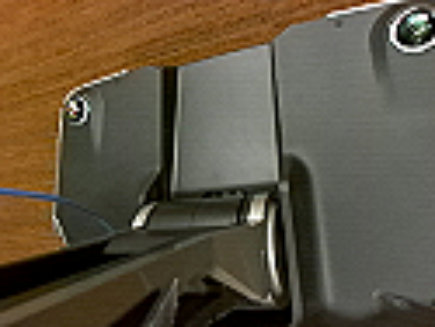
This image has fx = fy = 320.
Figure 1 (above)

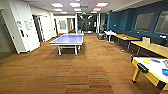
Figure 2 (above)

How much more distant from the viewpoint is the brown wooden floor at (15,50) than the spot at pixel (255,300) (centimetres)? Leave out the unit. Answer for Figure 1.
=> 71.5
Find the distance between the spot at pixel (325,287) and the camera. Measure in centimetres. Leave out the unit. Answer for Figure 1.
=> 36.5
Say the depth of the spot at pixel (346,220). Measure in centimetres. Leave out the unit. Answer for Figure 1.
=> 37.0
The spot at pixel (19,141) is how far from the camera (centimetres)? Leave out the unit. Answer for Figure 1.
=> 92.3
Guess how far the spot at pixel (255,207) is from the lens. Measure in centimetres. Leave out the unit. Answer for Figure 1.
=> 34.0
